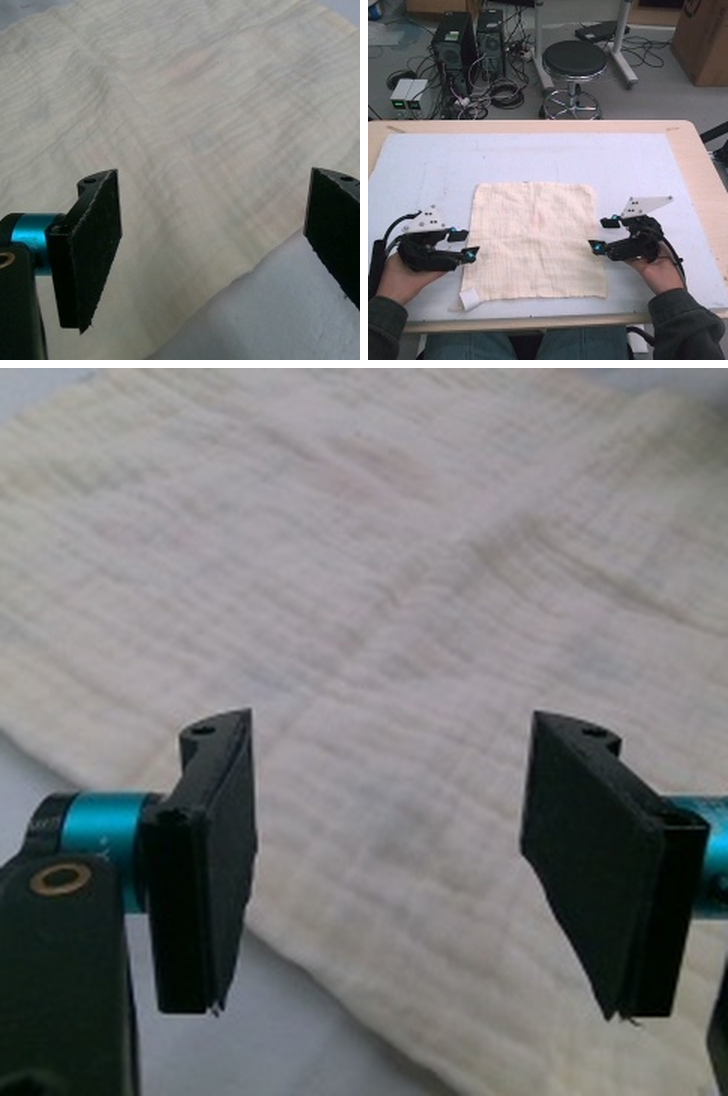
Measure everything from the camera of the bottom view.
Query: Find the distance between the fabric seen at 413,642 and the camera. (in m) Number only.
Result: 0.199
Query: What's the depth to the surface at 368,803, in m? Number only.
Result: 0.163
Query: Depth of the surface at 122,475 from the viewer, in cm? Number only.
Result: 22.6
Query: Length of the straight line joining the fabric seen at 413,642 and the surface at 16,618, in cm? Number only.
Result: 11.5
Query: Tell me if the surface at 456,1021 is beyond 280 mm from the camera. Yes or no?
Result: no
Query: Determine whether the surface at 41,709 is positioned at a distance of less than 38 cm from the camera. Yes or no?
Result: yes
